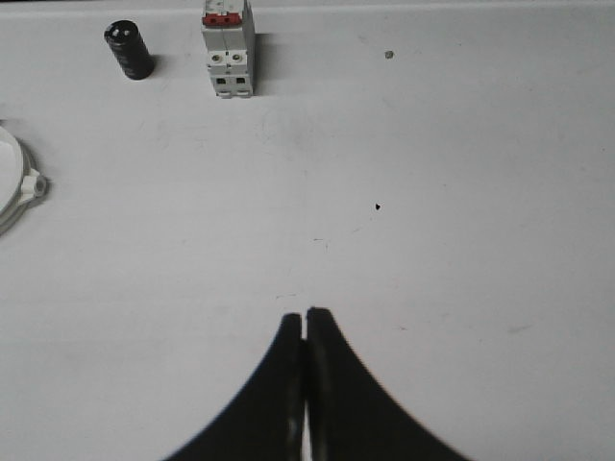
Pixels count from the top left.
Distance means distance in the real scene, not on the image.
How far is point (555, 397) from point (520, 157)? Approximately 0.193 m.
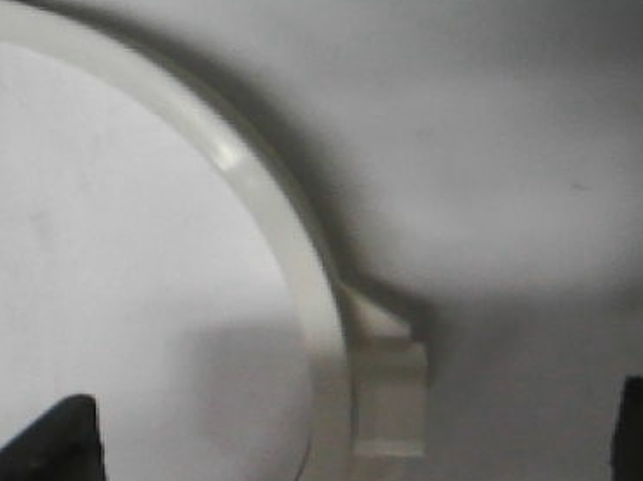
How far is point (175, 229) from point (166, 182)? Approximately 0.008 m.
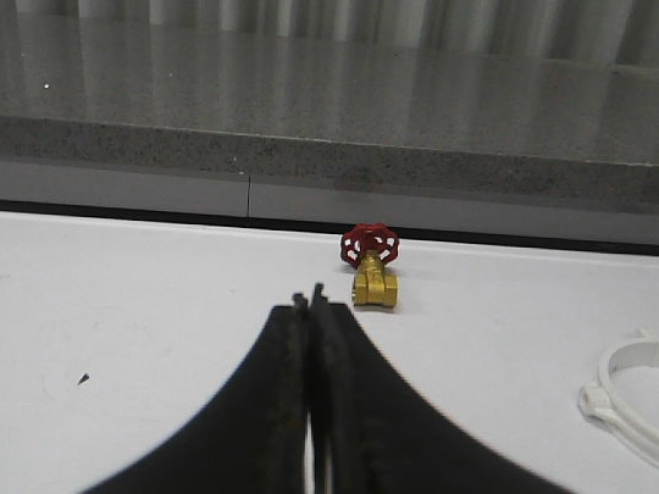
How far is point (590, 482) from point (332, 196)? Approximately 0.328 m.
